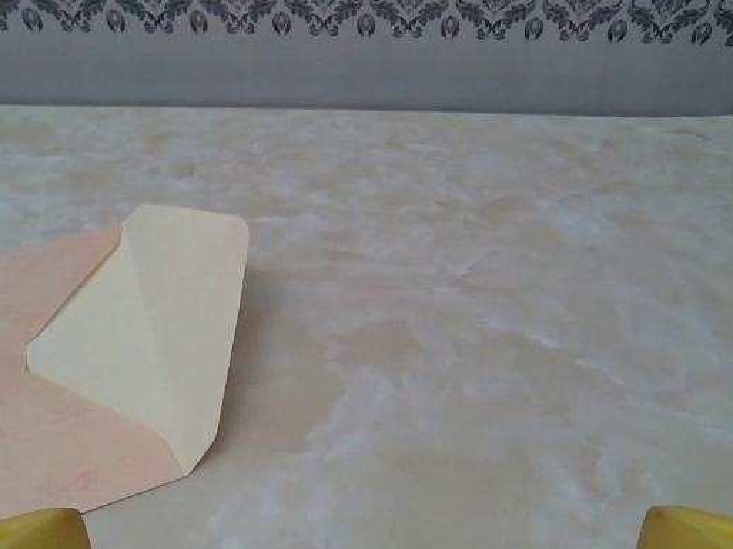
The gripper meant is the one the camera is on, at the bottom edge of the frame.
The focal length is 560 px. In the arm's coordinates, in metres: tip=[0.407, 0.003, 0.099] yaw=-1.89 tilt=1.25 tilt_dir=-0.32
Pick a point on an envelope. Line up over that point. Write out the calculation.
Envelope: at (69, 357)
Spot straight below the gripper: below the picture
Error right in the picture ≈ -0.123 m
Error up in the picture ≈ 0.117 m
Picture right, in the arm's axes = (cos(yaw), sin(yaw)) = (cos(-1.89), sin(-1.89)) = (-0.314, -0.949)
Picture up, in the arm's axes = (-sin(yaw), cos(yaw)) = (0.949, -0.314)
Move = error right × picture right + error up × picture up = -0.123 × (-0.314, -0.949) + 0.117 × (0.949, -0.314) = (0.150, 0.080) m
New position = tip + move = (0.407, 0.003) + (0.150, 0.080) = (0.557, 0.083) m
Distance to move = √(0.150² + 0.080²) = 0.170 m
Lined up before the move (within 0.02 m)? 0.170 ≥ 0.02, so no
